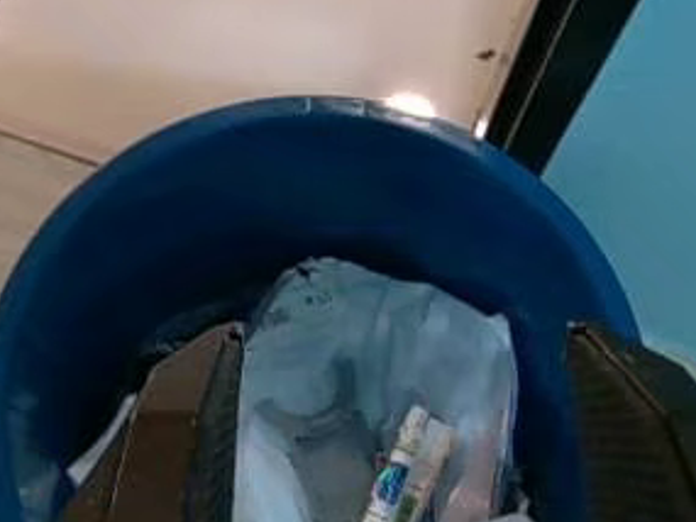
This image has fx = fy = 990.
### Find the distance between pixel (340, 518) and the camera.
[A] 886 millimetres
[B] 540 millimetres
[B]

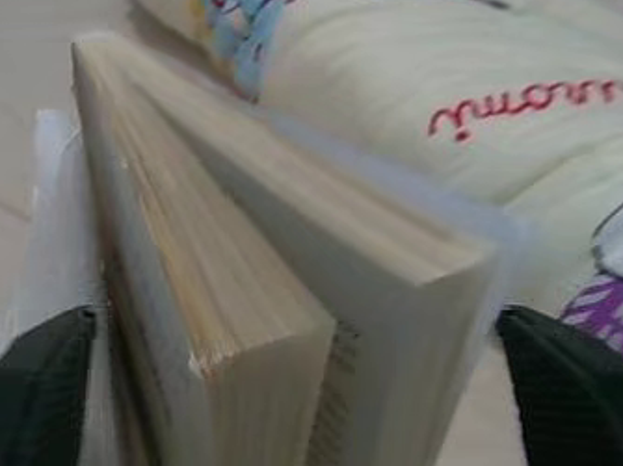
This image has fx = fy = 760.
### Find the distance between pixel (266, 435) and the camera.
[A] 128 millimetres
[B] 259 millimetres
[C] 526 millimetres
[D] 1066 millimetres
[A]

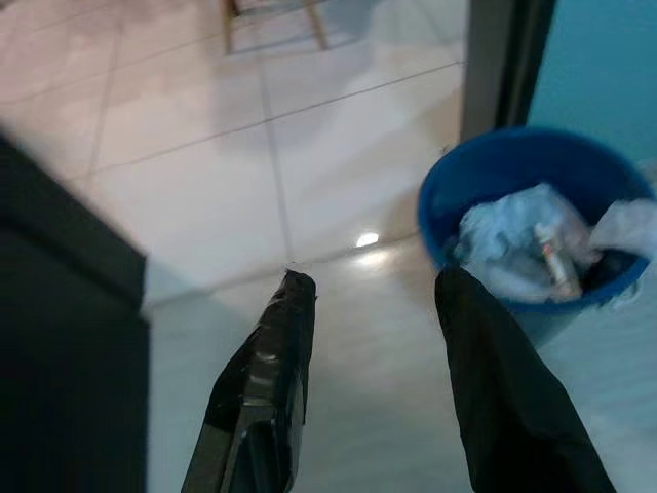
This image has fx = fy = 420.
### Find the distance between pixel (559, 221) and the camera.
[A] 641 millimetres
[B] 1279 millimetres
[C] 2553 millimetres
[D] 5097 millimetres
[A]

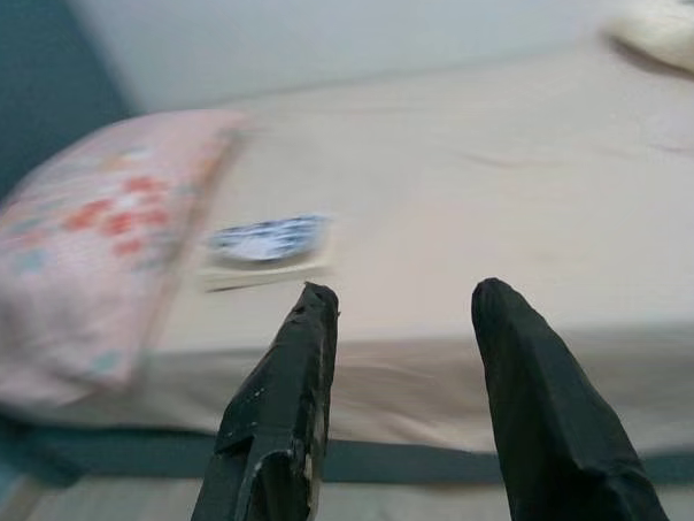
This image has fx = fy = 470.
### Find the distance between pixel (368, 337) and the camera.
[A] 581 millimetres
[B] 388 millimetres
[A]

